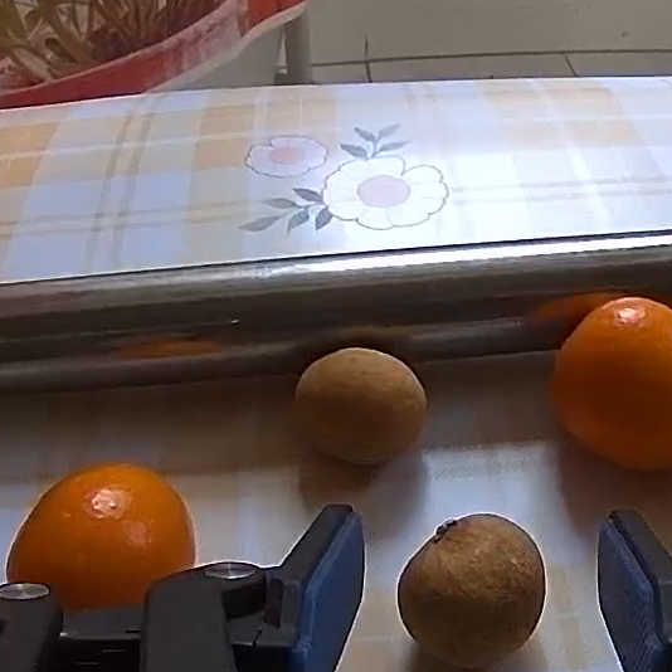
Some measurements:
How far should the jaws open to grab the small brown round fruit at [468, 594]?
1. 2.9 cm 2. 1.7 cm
1
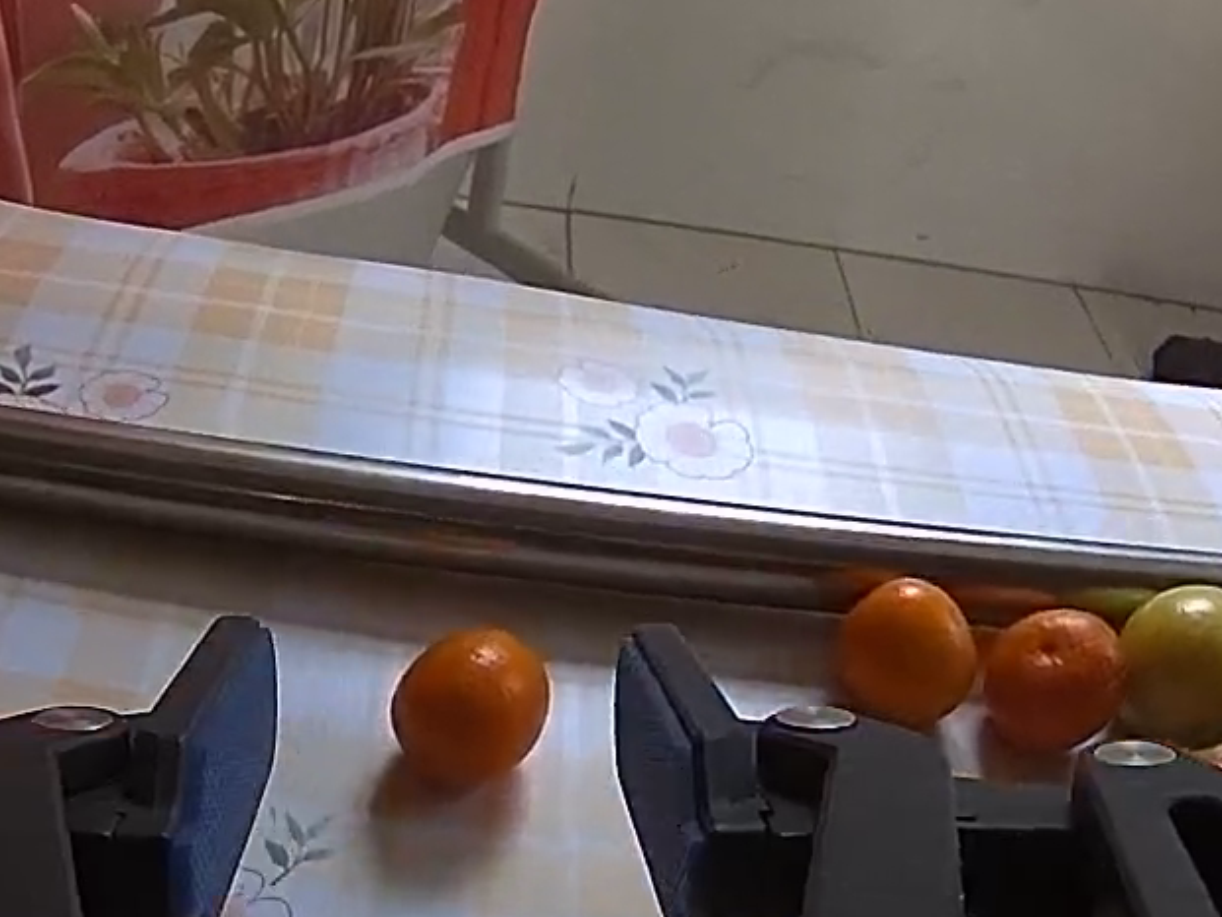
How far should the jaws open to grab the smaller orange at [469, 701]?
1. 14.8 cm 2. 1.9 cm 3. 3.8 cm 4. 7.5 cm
3
